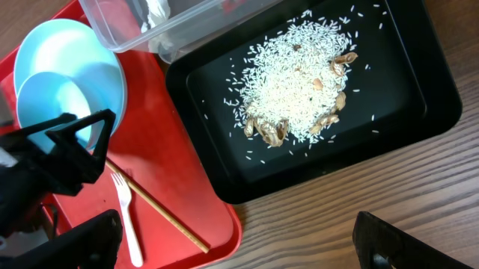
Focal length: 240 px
- the white plastic fork left-right offset (millimetres; use signs: + is right): -172
- the red tray at (150,149) left-right offset (millimetres; count right as positive): -126
- distance from fingertips to the black tray at (408,94) (millimetres): 271
